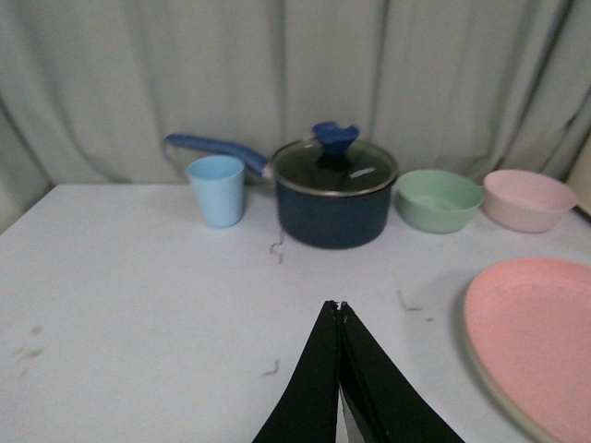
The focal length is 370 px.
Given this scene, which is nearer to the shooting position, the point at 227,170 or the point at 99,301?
the point at 99,301

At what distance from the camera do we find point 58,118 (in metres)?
0.53

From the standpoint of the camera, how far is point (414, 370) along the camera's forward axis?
0.34 meters

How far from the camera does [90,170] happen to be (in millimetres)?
602

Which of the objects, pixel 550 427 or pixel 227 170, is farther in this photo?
pixel 227 170

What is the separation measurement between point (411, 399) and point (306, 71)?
481 mm

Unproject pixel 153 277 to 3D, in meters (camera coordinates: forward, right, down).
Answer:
(0.451, -0.173, 0.062)

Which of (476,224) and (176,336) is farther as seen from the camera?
(476,224)

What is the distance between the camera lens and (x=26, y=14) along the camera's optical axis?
450 millimetres

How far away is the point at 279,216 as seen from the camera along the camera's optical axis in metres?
0.52

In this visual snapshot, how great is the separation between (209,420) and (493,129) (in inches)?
21.18

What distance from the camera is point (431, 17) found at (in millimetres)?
443

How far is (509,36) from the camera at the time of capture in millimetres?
471

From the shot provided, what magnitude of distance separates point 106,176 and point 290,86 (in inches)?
13.65

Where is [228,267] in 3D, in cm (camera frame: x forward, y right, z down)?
(46.6, -8.4, 5.1)

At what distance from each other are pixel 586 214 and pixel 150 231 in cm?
65.9

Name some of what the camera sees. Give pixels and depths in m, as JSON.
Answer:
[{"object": "pink plate", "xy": [540, 342], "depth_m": 0.353}]

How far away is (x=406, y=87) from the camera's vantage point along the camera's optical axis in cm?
50.0
